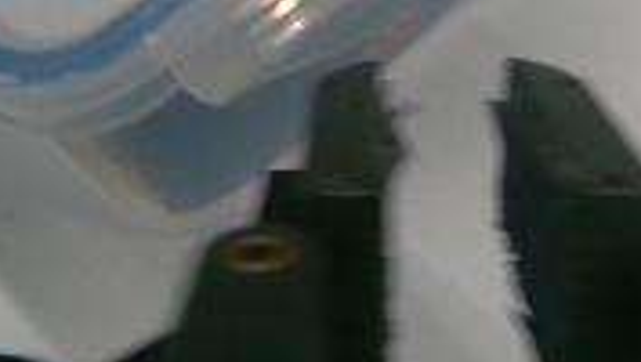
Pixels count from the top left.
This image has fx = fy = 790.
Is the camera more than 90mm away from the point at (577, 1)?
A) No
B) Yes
B
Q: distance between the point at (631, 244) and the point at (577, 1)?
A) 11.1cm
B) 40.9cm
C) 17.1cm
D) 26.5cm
A
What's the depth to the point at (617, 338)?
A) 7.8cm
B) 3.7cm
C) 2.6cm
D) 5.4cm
A
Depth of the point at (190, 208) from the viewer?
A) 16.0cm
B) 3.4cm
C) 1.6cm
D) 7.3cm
A
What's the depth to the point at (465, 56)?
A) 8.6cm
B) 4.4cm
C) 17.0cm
C
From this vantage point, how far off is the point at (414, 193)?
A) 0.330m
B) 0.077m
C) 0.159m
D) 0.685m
C
